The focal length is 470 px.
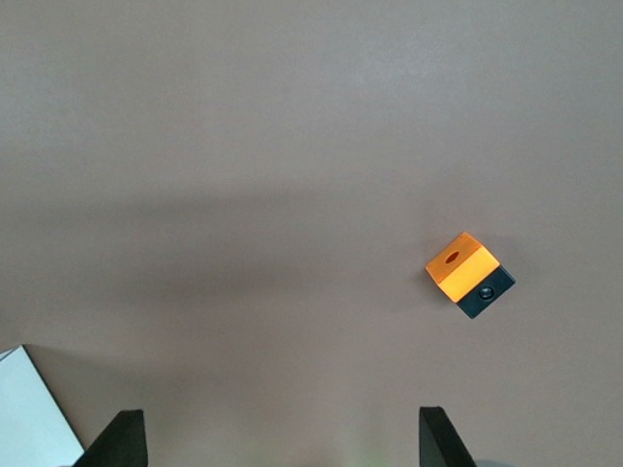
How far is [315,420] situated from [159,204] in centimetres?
39.1

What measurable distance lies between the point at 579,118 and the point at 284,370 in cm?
51.7

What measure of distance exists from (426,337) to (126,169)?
1.538 feet

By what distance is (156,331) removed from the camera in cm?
66.3

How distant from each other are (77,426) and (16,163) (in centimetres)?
40.1

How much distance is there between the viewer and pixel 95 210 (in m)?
0.62

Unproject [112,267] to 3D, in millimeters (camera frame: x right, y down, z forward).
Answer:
(-275, 48, 641)

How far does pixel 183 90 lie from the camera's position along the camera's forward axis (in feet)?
1.91

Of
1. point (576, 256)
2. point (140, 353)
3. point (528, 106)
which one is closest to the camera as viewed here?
point (528, 106)

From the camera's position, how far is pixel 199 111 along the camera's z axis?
23.19 inches

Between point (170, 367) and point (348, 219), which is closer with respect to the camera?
point (348, 219)

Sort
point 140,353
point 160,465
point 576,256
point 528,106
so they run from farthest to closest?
point 160,465 → point 140,353 → point 576,256 → point 528,106

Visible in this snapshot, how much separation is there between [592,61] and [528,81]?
0.08m

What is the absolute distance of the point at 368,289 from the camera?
642 mm

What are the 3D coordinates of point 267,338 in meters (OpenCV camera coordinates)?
(-0.063, 0.151, 0.663)

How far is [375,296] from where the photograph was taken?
64.5 centimetres

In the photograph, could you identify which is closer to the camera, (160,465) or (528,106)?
(528,106)

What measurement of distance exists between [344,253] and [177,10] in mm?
365

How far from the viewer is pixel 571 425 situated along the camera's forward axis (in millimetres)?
689

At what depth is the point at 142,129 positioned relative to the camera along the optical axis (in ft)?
1.95

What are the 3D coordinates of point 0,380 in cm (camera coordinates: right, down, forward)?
(-40.7, 19.3, 60.1)

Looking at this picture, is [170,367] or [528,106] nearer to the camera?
[528,106]

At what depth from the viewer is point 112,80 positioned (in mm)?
582
